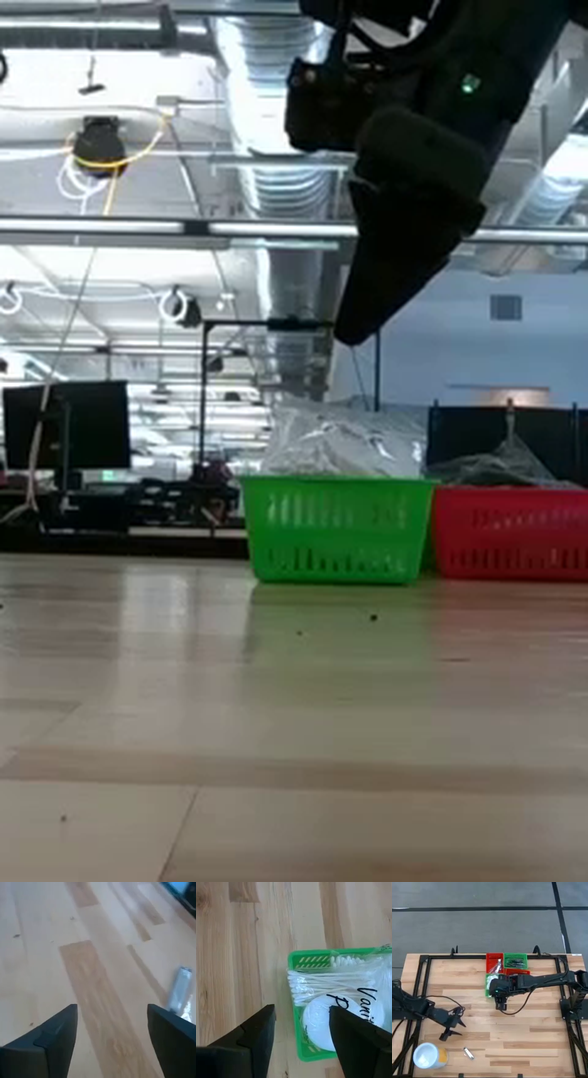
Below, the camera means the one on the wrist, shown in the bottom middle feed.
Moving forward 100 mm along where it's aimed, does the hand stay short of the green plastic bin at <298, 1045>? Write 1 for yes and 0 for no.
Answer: 0
